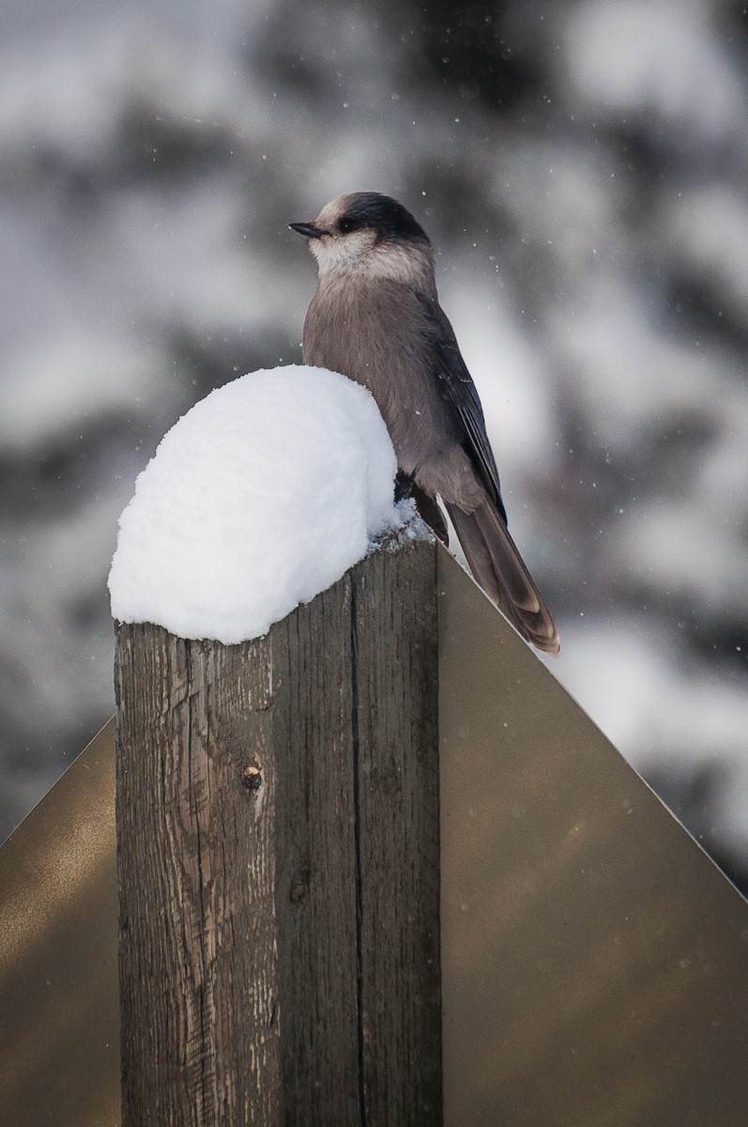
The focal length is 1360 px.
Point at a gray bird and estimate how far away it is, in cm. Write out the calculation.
Pixel: (415, 384)
Edge pixels: (333, 202), (546, 652)
Apparent size = √((546 − 333)² + (652 − 202)²) = 498 px
Actual size ≈ 24.0 cm
Distance = focal length × actual size ÷ apparent size = 1360 × 24.0 ÷ 498 = 65.5 cm
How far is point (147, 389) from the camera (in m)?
0.903
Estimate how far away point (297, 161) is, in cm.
88.9
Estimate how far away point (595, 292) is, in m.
0.907
